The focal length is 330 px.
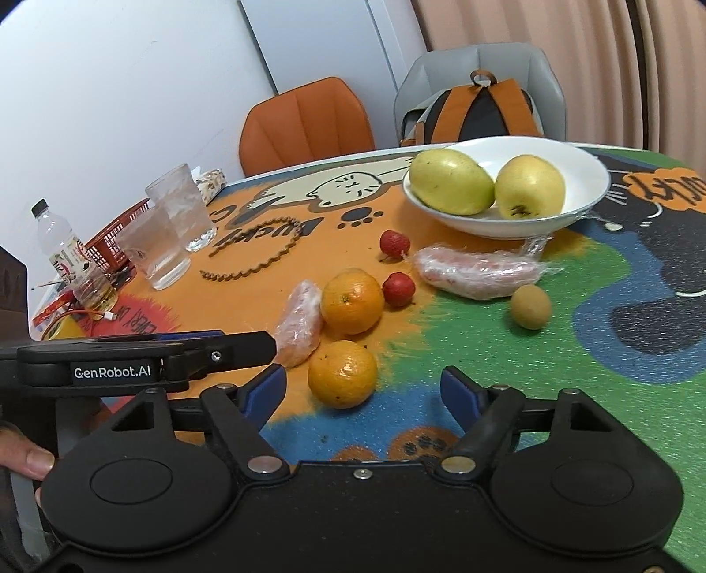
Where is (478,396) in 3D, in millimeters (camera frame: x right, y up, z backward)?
(37, -34, -98)

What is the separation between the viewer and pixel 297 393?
0.209 metres

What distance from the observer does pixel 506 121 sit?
1.990 ft

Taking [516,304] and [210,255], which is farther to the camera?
[210,255]

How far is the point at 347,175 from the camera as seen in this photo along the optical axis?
0.502m

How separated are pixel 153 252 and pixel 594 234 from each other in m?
0.507

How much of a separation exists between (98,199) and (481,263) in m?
0.934

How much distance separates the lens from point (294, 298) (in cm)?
25.6

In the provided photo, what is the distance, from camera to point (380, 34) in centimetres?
85.9

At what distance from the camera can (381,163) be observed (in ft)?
1.641

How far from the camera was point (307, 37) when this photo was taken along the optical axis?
0.929 meters

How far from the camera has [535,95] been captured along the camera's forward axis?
600 millimetres

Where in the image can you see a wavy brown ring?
[256, 253]

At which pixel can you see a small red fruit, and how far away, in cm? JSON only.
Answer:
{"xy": [399, 288], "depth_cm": 23.1}

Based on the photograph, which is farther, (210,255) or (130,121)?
(130,121)

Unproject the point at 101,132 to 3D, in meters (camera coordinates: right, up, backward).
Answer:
(-0.725, 0.440, -0.613)

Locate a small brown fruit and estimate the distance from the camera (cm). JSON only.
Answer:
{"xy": [531, 306], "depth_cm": 17.9}

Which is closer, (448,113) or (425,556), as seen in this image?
(425,556)

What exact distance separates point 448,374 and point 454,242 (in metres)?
0.184

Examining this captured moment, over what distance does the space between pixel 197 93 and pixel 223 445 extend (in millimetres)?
1190

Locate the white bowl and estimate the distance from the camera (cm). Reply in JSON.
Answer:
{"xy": [587, 176], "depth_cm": 25.2}
